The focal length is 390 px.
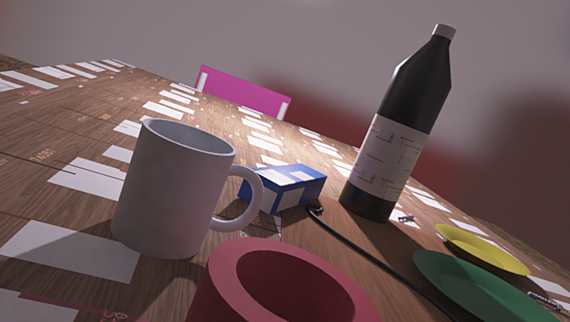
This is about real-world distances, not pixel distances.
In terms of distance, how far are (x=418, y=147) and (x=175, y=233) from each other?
0.417 metres

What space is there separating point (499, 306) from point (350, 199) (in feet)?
0.797

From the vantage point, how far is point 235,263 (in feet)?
0.751

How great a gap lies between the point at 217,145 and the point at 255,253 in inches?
4.78

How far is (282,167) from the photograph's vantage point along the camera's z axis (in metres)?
0.548

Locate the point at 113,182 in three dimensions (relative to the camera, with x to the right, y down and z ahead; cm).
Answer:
(-17.2, 2.2, 39.1)

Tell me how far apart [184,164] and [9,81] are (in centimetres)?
47.9

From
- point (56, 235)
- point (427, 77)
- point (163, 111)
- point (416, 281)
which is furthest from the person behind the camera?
point (163, 111)

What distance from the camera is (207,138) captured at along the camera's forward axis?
346 mm

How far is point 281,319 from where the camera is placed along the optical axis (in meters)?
0.194

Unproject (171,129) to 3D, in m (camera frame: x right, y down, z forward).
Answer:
(-0.098, -0.028, 0.337)

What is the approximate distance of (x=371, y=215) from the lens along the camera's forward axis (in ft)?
1.981

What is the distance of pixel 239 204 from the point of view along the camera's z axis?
0.465 meters

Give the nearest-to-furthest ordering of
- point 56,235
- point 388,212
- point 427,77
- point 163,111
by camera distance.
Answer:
point 56,235 < point 427,77 < point 388,212 < point 163,111

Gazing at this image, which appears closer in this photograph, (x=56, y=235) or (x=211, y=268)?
(x=211, y=268)

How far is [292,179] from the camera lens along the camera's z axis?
19.87 inches

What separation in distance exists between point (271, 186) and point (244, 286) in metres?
0.206

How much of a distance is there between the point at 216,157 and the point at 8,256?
0.142 m

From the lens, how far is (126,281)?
256 mm

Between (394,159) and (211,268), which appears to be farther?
(394,159)

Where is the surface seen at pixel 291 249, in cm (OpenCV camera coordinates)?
(0.5, 6.3, 27.8)

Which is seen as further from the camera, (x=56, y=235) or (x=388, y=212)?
(x=388, y=212)

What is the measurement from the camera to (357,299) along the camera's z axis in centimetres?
24.4
